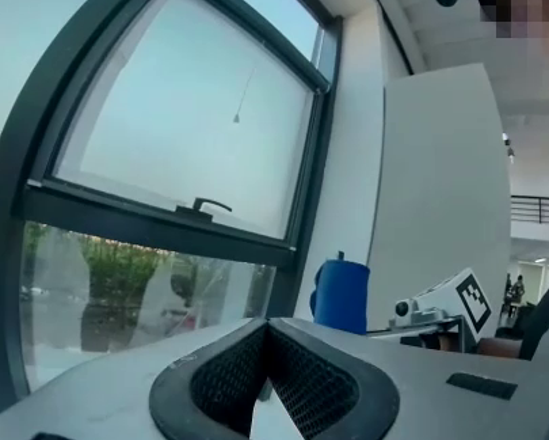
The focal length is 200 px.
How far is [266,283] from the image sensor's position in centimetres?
88.4

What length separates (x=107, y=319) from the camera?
1.585ft

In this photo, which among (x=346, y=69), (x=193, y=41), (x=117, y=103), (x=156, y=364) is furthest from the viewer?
(x=346, y=69)

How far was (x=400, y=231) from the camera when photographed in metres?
0.615

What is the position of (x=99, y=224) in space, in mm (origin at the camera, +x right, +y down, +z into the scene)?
(-412, 12, 391)

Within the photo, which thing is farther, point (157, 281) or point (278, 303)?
point (278, 303)

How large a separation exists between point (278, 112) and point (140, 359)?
0.891m

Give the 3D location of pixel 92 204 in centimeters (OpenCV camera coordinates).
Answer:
(-41.5, -3.5, 37.1)

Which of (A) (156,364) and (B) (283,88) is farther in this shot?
(B) (283,88)

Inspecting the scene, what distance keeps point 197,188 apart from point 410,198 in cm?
68.4

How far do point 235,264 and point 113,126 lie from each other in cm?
62.5

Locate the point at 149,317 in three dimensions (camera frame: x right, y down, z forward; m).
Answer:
(-0.412, 0.327, 0.578)

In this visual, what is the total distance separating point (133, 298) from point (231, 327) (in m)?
0.643

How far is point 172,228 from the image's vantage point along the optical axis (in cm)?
51.3

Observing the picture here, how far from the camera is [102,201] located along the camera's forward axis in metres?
0.375

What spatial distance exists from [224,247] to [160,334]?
0.397 metres

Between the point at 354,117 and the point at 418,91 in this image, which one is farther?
the point at 354,117

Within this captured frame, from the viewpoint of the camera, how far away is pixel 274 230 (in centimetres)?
82.1

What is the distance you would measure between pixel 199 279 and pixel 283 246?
337mm

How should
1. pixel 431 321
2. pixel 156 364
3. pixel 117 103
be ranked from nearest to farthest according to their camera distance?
pixel 156 364 < pixel 431 321 < pixel 117 103

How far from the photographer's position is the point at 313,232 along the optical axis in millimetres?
852

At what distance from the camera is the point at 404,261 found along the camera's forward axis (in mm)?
585

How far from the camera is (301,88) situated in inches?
34.47
